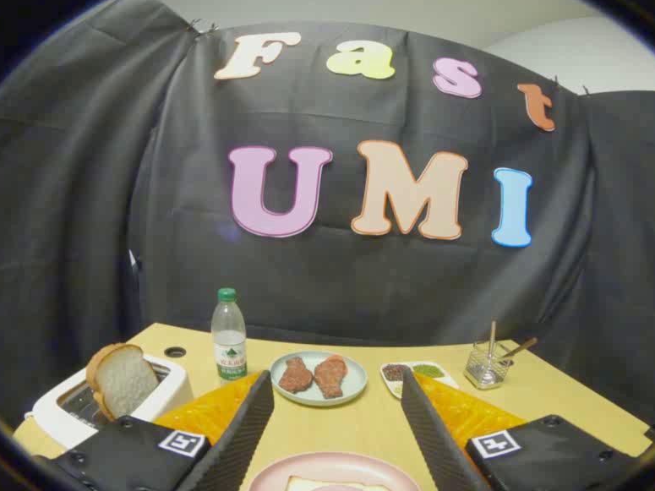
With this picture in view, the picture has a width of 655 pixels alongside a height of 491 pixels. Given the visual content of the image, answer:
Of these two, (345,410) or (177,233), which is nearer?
(345,410)

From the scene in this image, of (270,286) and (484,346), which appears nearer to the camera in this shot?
(484,346)

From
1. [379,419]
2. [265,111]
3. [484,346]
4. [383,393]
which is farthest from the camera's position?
[265,111]

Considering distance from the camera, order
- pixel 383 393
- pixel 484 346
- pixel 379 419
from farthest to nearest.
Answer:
1. pixel 484 346
2. pixel 383 393
3. pixel 379 419

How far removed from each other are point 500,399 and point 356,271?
58.2 centimetres

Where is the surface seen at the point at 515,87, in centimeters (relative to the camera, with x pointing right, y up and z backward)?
(79.8, 83.7, -80.9)

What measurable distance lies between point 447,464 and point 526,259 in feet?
3.364

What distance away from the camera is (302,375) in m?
0.512

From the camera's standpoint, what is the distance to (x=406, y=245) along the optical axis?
33.08 inches

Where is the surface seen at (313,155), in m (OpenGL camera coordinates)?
(-0.048, 0.316, -0.812)

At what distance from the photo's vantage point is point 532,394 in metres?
0.406

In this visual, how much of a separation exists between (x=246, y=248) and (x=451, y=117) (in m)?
0.864

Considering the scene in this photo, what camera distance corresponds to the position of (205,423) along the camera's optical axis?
0.249 feet

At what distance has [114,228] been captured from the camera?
2.216ft

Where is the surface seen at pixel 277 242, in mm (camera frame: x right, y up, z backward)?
(-152, 13, -833)

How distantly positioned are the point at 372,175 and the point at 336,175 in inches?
4.26

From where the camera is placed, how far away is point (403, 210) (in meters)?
0.829

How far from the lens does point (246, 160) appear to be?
811 millimetres

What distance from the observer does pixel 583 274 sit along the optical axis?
76.6cm

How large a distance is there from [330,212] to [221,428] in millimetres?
779

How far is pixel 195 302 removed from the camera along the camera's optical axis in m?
0.833

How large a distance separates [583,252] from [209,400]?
129.4 cm

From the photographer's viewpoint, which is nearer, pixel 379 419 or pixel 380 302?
pixel 379 419
